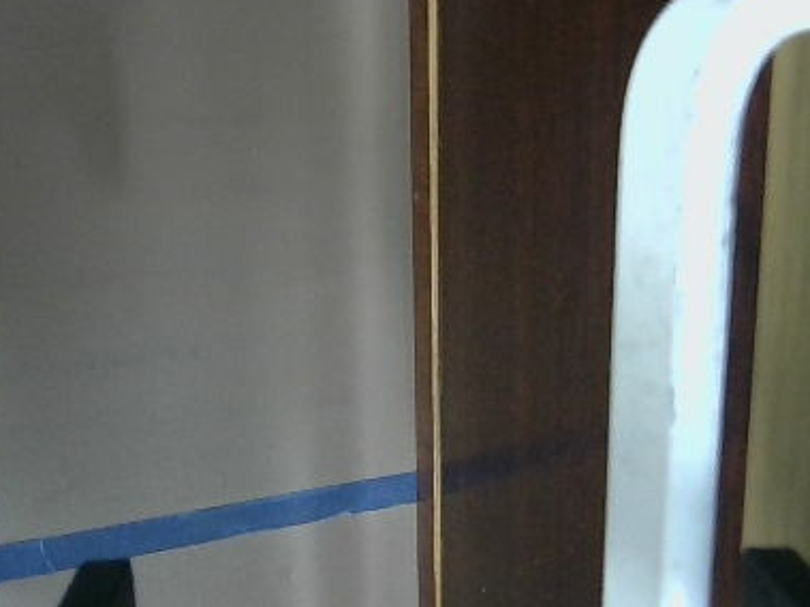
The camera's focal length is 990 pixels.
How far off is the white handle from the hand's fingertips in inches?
3.7 inches
